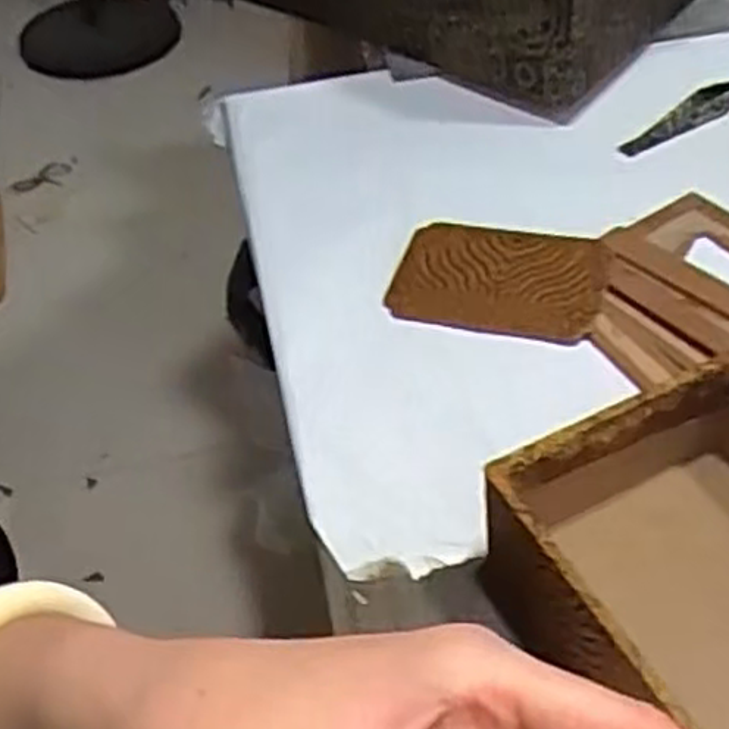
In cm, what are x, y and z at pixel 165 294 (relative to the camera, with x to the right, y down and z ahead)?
(-33.6, -11.8, 182.4)

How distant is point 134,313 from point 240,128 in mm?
1094

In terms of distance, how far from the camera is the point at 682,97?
721 millimetres

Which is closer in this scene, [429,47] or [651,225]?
[651,225]

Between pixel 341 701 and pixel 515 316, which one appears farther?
pixel 515 316

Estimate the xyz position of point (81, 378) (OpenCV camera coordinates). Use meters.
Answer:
(-0.453, 0.026, 1.737)

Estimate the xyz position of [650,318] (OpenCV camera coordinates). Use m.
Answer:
(0.168, -0.027, 0.579)

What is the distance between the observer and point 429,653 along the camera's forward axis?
0.751 feet

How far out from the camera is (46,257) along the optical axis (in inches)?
75.03

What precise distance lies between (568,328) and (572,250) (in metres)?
0.063

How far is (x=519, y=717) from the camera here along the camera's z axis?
220mm

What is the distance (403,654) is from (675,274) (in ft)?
1.407

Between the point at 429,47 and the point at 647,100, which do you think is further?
the point at 429,47

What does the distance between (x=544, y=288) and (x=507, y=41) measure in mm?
232

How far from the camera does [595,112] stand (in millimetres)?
713

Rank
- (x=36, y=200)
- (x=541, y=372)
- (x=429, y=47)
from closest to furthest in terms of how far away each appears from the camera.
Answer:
(x=541, y=372) < (x=429, y=47) < (x=36, y=200)

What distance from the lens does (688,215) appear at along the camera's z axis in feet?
2.082

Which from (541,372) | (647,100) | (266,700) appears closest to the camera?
(266,700)

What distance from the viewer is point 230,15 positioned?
214.1 cm

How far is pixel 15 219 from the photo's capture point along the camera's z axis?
1.946m

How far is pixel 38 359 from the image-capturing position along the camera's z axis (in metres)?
1.753

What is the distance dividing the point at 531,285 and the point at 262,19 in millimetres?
1540

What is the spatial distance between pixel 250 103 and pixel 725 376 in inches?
18.01
